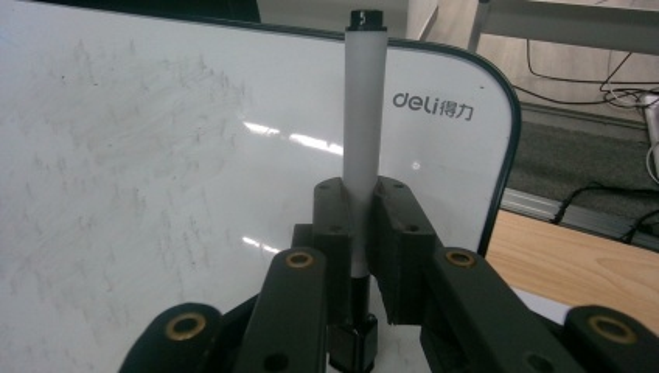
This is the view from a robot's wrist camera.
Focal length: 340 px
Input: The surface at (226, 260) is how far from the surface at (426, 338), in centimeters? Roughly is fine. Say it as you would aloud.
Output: ten centimetres
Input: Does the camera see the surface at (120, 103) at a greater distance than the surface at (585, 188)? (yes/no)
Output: no
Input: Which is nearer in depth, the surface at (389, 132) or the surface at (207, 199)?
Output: the surface at (389, 132)
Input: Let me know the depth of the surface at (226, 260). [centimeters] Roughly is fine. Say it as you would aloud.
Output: fifteen centimetres
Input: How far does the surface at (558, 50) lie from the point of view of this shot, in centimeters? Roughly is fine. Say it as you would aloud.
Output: one hundred seventy-five centimetres
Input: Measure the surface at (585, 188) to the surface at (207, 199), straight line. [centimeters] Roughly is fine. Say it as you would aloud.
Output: one hundred forty centimetres
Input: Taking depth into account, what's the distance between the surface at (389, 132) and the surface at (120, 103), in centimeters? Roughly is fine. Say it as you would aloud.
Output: fourteen centimetres
